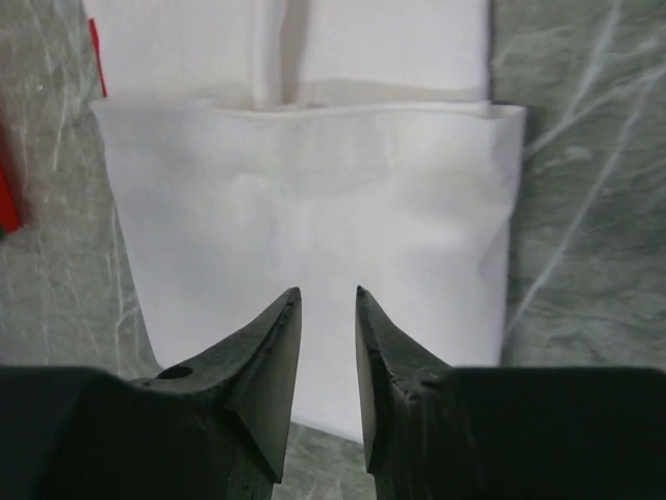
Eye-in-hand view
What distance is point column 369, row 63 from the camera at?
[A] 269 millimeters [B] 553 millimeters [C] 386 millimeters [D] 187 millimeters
D
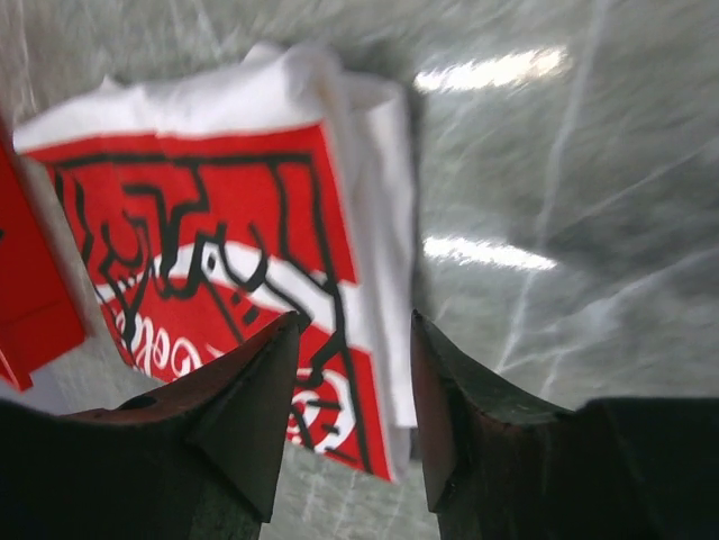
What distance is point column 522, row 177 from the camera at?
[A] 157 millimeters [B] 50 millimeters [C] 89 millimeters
A
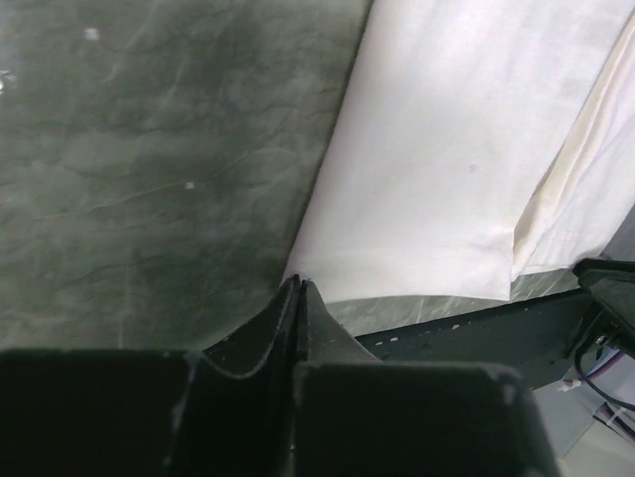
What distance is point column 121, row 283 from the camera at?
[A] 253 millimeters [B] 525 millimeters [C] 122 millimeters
C
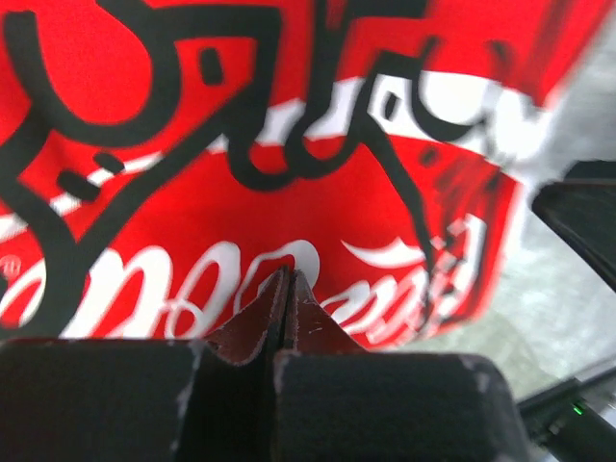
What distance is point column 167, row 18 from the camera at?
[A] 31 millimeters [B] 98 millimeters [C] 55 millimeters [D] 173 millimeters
B
